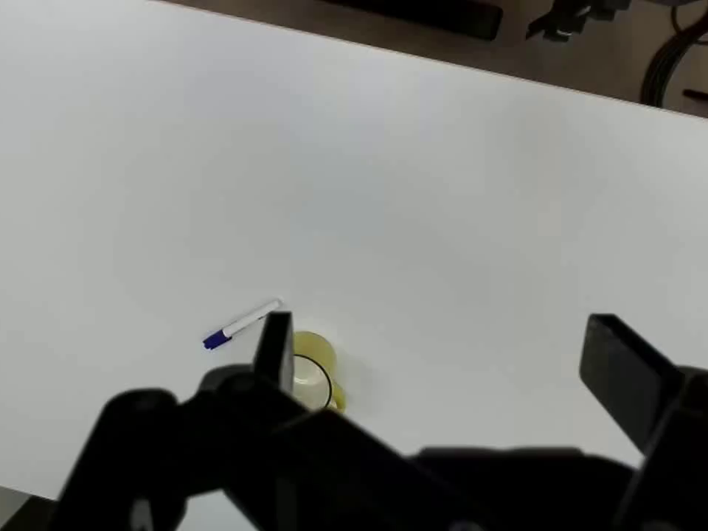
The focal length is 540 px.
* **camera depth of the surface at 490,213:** 69.6 cm
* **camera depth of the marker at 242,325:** 77.2 cm
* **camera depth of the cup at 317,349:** 74.3 cm
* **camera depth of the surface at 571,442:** 78.7 cm
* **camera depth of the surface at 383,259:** 72.8 cm
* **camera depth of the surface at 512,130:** 66.3 cm
